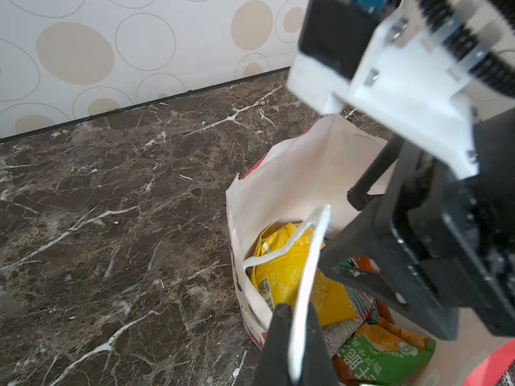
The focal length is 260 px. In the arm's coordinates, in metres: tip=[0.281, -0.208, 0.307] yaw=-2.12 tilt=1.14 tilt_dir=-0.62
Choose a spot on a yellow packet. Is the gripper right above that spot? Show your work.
Yellow packet: pixel (276, 277)
Going straight down, the gripper lands at: (252, 371)
Gap right in the image ≈ 0.013 m
Gap up in the image ≈ 0.068 m
Image right, in the arm's axes = (cos(yaw), sin(yaw)) = (cos(-2.12), sin(-2.12)) = (-0.522, -0.853)
Image up, in the arm's axes = (-sin(yaw), cos(yaw)) = (0.853, -0.522)
Move = gap right × image right + gap up × image up = 0.013 × (-0.522, -0.853) + 0.068 × (0.853, -0.522) = (0.051, -0.047) m
Goal = tip + move = (0.281, -0.208) + (0.051, -0.047) = (0.332, -0.255) m
Distance to move = √(0.051² + (-0.047)²) = 0.069 m
Lined up (within 0.02 m)? 0.069 ≥ 0.02, so no
